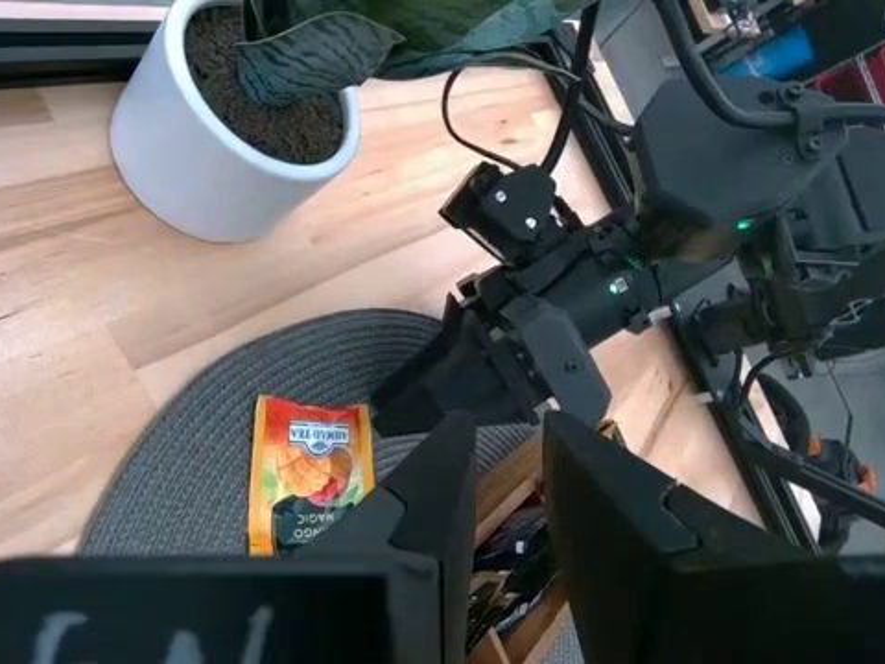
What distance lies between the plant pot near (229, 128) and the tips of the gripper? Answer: I'd put it at 0.200 metres.
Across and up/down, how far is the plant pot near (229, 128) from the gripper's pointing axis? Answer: You'd move 0.104 metres to the left and 0.053 metres up.
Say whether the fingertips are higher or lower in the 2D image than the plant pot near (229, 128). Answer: The fingertips are lower in the 2D image.
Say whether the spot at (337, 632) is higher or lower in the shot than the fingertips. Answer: The spot at (337, 632) is lower in the shot.
